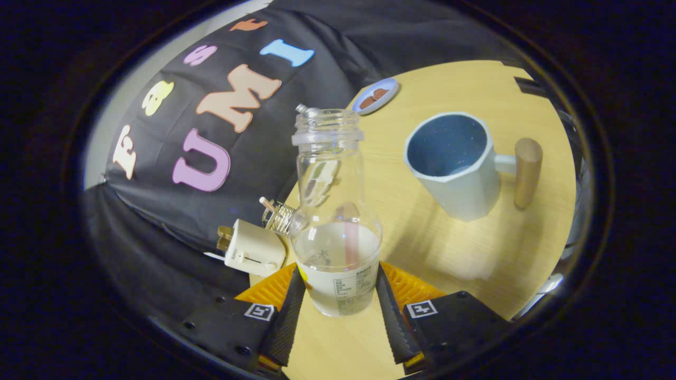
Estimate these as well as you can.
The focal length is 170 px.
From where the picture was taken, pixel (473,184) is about 4.5 in away.
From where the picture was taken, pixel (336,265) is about 3.7 in away.
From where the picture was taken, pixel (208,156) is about 23.1 in away.
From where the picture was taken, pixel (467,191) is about 4.8 in away.
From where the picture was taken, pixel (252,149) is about 26.4 in away.
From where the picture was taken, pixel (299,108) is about 15.3 in away.
